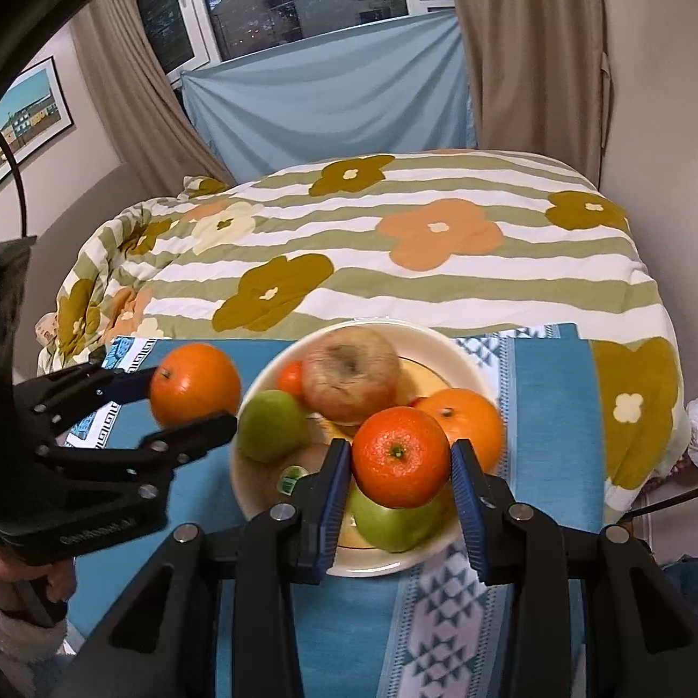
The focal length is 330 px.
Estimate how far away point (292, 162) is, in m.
1.293
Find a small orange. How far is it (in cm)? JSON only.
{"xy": [402, 461], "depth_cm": 11.0}
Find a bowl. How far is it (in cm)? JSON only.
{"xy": [435, 362], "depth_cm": 26.6}
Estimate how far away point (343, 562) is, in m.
0.177
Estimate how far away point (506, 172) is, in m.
0.817
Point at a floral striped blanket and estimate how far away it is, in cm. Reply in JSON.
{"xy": [458, 243], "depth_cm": 67.1}
